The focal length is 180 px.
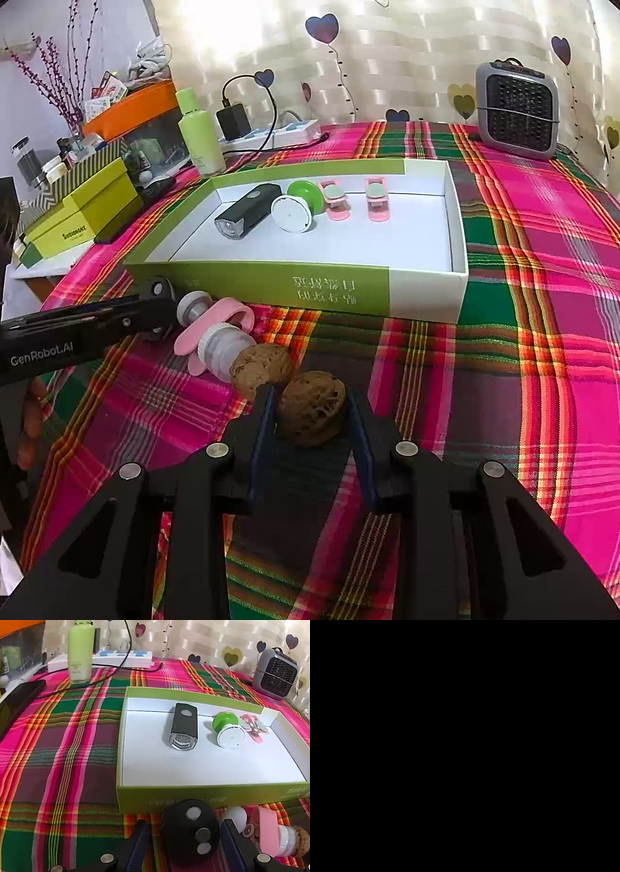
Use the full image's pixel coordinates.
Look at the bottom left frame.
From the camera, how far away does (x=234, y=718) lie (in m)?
0.198

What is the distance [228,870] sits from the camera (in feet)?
0.321

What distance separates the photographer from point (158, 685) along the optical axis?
0.301m

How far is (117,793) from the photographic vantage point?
0.106m

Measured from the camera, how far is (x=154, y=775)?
15.6 cm

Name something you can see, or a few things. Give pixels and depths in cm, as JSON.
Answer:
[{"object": "black three-button remote", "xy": [190, 831], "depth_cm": 9.7}]

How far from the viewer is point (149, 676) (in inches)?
13.40

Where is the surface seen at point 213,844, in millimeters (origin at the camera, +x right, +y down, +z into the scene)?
(37, 63, 98)

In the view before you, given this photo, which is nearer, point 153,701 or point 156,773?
point 156,773

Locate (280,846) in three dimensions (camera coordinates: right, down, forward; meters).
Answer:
(0.092, 0.072, 0.091)

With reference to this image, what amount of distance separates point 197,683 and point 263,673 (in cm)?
18.9

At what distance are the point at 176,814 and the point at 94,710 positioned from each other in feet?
0.586

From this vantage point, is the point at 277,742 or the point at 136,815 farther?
the point at 277,742

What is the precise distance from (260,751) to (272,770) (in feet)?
0.109

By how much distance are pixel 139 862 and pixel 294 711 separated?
0.519m

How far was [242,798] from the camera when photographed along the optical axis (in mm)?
128

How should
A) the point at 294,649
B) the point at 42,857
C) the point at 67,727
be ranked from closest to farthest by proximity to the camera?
the point at 42,857 → the point at 67,727 → the point at 294,649

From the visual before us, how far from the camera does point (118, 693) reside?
0.879 feet
